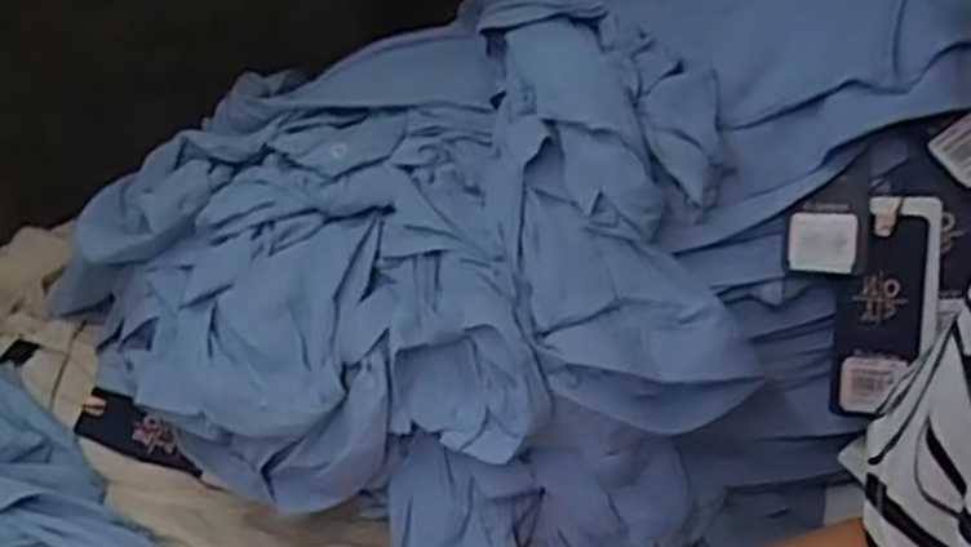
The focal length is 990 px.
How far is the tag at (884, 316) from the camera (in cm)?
55.1
